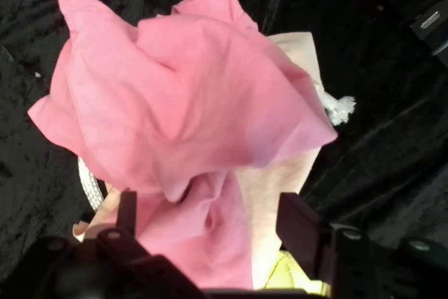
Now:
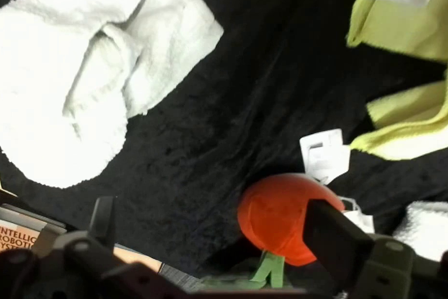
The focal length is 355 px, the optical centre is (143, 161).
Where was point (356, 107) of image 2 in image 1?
out of view
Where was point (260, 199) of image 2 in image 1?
out of view
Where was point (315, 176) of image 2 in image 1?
out of view
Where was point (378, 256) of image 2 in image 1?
on the gripper
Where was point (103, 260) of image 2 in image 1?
on the gripper
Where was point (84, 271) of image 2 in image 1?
on the gripper
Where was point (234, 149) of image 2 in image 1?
out of view
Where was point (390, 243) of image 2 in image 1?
on the gripper
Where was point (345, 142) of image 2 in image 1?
out of view
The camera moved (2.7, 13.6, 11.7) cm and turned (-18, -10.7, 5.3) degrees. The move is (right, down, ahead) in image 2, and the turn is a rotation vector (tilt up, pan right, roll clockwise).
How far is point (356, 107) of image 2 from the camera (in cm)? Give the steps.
Same point in image 1: out of view, so can't triangulate
Estimated depth ≈ 28.5 cm
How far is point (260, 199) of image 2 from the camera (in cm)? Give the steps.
Same point in image 1: out of view, so can't triangulate
Estimated depth ≈ 29.1 cm
